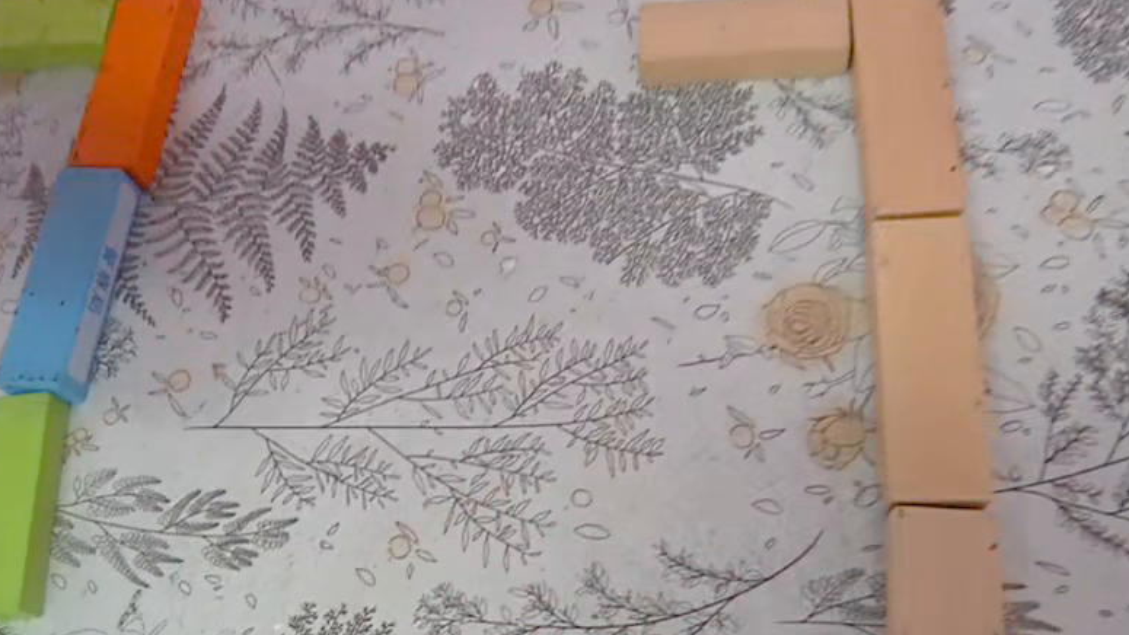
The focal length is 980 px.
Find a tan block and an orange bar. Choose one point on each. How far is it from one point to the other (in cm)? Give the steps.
Tan block: pixel (742, 35), depth: about 35.5 cm
Orange bar: pixel (149, 41), depth: about 40.1 cm
Offset in the image plane: about 23.3 cm
Depth offset = 40.1 - 35.5 = 4.6 cm
Straight-line distance = sqrt(offset in the image plane^2 + depth offset^2) = sqrt(23.3^2 + 4.6^2) = 23.7 cm
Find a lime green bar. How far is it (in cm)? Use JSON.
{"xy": [24, 442], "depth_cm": 34.8}
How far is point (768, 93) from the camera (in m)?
0.361
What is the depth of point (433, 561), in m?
0.323
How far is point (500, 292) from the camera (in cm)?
35.2
